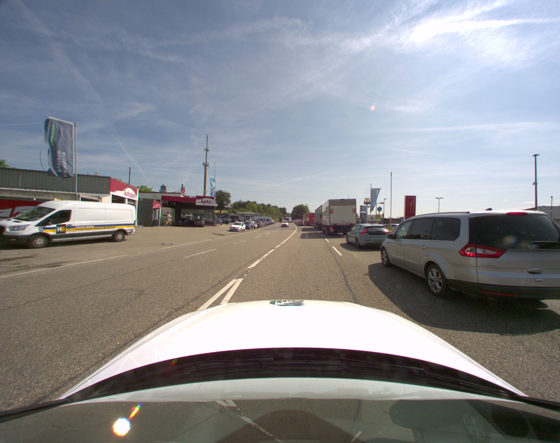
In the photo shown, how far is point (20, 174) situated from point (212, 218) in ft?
79.5

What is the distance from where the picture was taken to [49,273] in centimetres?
660

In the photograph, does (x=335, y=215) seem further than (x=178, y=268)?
Yes

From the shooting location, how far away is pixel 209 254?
10.3m

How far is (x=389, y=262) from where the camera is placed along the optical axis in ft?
22.6

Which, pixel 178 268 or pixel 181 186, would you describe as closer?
pixel 178 268

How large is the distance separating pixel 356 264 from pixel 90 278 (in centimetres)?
815

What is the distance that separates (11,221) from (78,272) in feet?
24.9

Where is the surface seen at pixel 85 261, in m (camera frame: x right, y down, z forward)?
(-8.33, 1.72, 8.80)

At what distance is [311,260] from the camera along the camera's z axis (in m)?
8.14

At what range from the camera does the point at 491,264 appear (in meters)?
3.40

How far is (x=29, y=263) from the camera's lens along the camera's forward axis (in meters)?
7.98

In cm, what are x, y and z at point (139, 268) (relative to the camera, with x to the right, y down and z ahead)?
(-499, 163, 723)

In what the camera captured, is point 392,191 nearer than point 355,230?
No

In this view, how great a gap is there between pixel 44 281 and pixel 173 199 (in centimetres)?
2955

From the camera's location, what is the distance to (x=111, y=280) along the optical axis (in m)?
5.64

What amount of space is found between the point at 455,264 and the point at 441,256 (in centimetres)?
33

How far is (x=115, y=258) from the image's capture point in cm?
953

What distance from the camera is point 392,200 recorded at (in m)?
26.7

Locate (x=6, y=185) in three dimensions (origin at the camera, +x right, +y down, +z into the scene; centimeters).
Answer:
(-2269, -283, 1714)

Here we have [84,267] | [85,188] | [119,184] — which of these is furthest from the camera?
[119,184]

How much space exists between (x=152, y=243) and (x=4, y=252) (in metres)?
6.24

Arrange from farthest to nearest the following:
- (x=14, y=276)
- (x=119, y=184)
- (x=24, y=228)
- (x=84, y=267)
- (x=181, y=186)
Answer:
(x=181, y=186) > (x=119, y=184) > (x=24, y=228) > (x=84, y=267) > (x=14, y=276)
